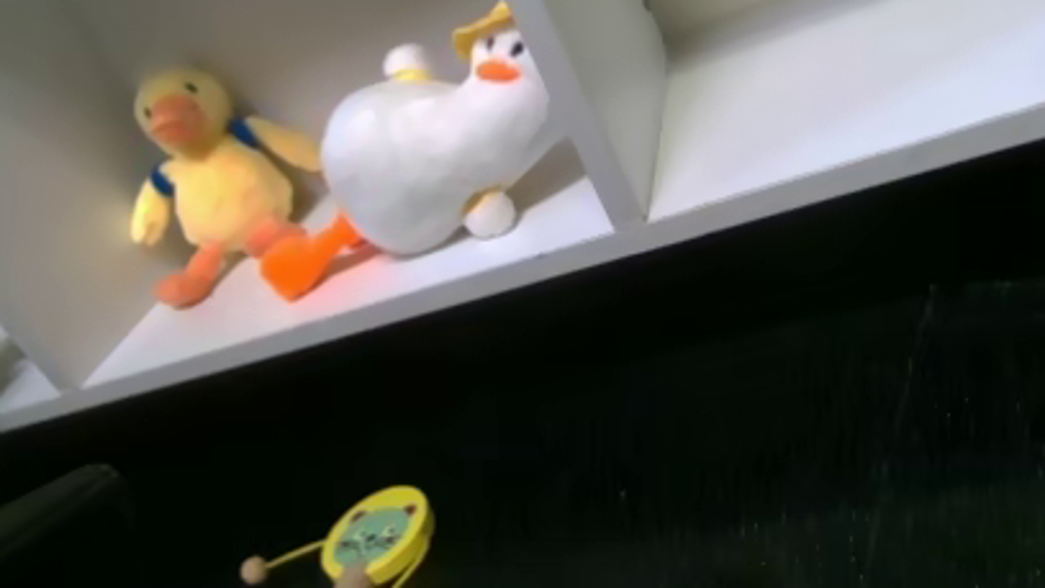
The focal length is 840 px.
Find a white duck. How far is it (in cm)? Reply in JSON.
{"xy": [427, 142], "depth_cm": 34.7}
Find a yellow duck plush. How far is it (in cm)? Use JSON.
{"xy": [216, 183], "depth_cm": 46.7}
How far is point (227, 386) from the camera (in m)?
0.56
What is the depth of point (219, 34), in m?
0.49
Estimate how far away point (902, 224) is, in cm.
38.9
